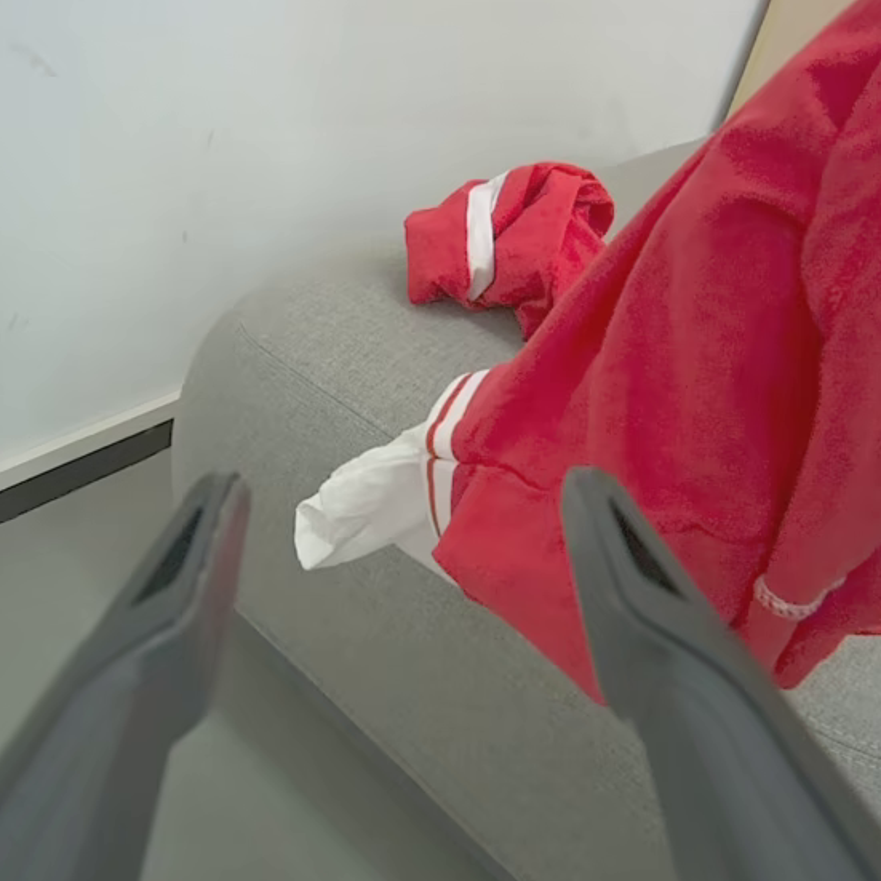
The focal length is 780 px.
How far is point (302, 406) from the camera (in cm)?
50.7
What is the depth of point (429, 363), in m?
0.506
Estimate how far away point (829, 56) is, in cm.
16.8
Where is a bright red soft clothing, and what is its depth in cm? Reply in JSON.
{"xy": [504, 242], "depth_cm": 51.1}
